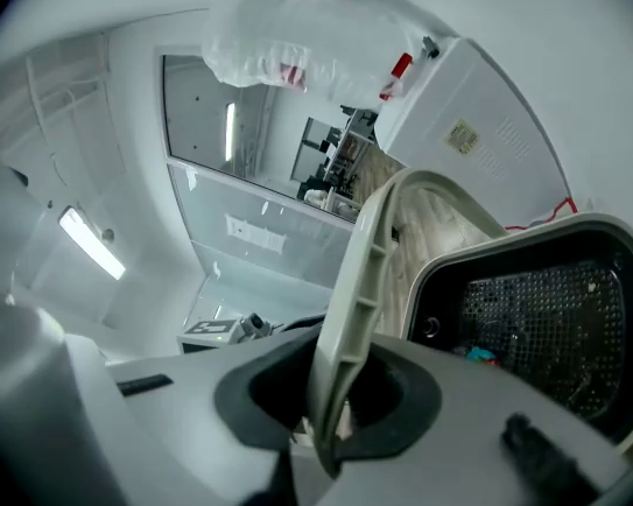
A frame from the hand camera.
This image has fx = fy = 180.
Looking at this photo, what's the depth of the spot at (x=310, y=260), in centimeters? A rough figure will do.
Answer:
The depth is 210 cm.
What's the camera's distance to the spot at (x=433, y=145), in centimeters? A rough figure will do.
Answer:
About 28 cm from the camera.
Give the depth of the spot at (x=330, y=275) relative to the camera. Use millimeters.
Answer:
Its depth is about 2297 mm.
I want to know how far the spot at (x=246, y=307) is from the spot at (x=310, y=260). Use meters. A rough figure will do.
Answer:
About 2.12 m apart.
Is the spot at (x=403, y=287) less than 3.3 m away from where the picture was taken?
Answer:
yes
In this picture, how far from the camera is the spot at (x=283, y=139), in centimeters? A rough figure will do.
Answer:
It's 419 cm away.
